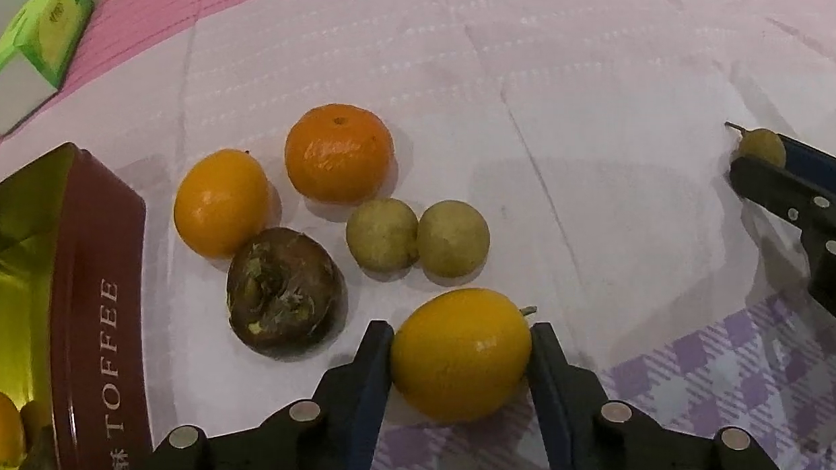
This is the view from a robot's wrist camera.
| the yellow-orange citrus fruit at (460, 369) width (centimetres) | 4 |
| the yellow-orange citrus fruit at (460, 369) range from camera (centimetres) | 10 |
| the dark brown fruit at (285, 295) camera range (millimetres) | 116 |
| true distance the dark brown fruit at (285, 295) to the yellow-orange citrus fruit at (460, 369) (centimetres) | 6 |
